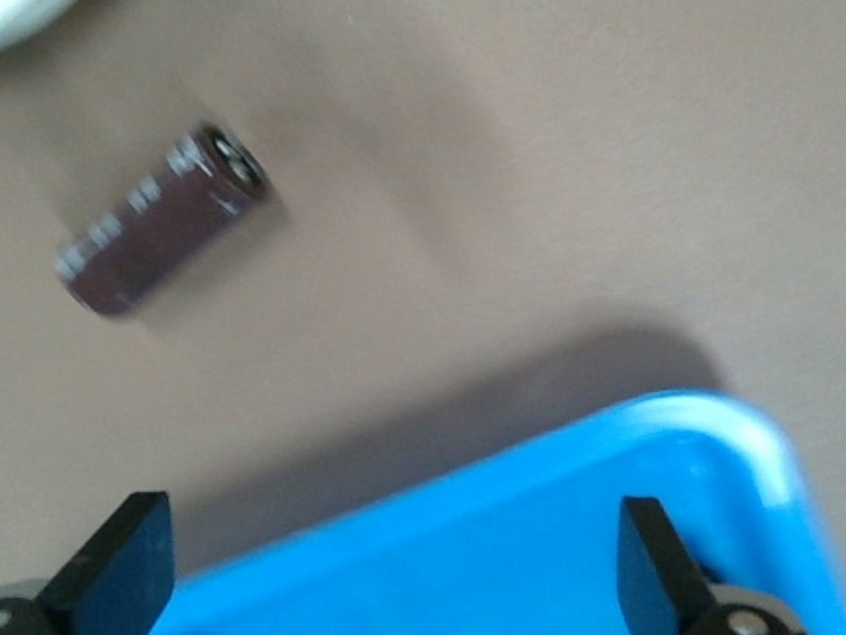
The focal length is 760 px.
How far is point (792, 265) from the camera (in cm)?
24.5
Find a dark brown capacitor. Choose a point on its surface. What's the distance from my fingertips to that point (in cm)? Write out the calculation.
Where the fingertips would meet: at (395, 536), depth ≈ 16.4 cm
Dark brown capacitor: at (208, 181), depth ≈ 21.3 cm
Ahead = object depth - fingertip depth = 21.3 - 16.4 = 4.9 cm
Right of the fingertips ≈ -5.5 cm
Down from the fingertips ≈ -8.1 cm
Straight-line distance = √(ahead² + right² + down²) = √(4.9² + (-5.5)² + (-8.1)²) = 10.9 cm
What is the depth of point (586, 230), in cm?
24.3
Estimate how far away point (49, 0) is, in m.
0.213
